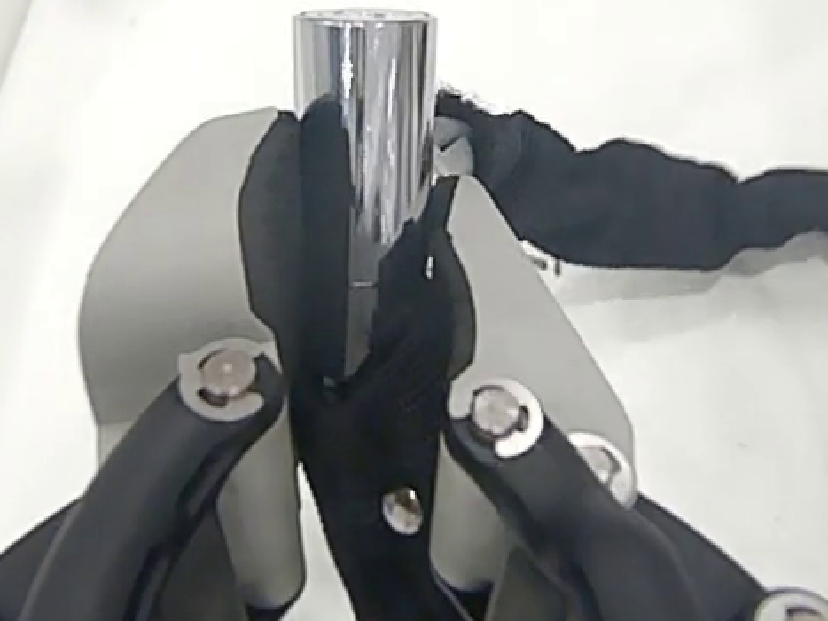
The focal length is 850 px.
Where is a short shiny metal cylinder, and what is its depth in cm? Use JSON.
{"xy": [364, 66], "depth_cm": 11.7}
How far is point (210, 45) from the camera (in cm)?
29.5
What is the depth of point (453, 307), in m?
0.105
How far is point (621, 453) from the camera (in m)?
0.088
